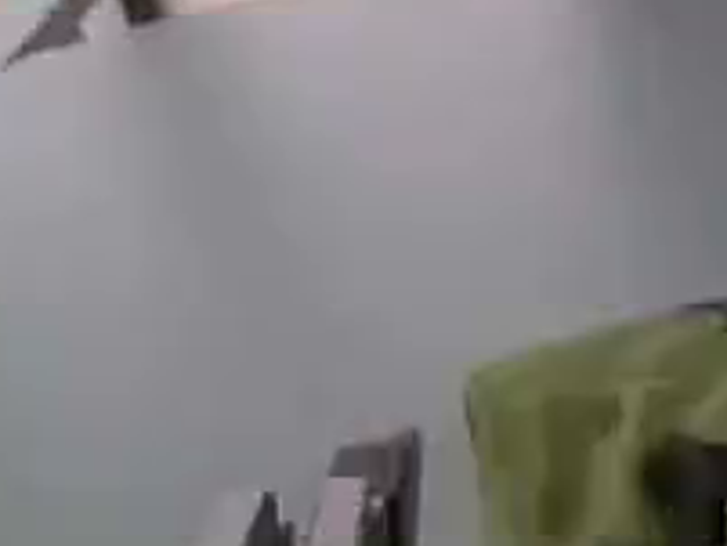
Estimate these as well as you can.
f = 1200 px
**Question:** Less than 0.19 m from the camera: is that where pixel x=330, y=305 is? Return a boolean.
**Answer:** false

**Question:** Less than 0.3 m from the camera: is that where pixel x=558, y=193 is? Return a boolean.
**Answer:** false

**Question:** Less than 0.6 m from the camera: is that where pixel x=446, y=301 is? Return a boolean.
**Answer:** true

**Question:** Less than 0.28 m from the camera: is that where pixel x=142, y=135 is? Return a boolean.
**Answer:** false

